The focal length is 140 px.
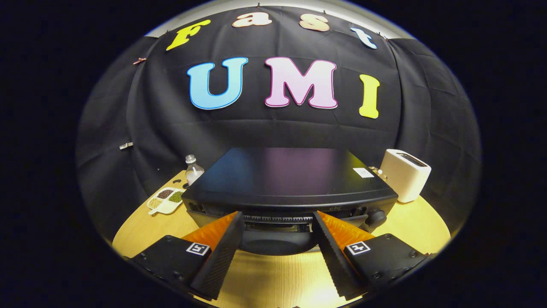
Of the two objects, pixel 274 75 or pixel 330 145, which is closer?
pixel 274 75

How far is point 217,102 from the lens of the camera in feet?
1.920

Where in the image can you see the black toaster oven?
(291,175)

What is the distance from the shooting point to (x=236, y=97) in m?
0.584

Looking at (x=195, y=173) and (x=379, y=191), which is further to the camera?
(x=195, y=173)

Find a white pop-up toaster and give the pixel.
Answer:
(405, 174)

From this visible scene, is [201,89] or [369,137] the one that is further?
[369,137]

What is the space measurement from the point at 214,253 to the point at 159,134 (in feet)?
2.799

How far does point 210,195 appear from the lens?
167mm

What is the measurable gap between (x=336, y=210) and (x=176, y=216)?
42.4 cm

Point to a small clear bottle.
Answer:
[193, 169]

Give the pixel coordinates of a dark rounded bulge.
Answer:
[273,245]

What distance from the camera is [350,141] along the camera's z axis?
697mm

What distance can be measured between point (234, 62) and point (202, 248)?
0.770 m

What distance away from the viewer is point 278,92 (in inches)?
23.11

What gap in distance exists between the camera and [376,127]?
671 mm

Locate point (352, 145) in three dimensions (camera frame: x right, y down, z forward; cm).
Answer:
(42.1, -9.6, 70.5)

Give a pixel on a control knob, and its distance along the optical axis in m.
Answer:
(376, 218), 0.152 m

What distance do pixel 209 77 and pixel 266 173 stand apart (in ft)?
2.151

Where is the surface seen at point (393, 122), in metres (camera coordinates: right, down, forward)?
(0.781, -0.289, 0.663)

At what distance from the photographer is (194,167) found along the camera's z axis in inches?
13.57

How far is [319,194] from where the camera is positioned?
0.560ft
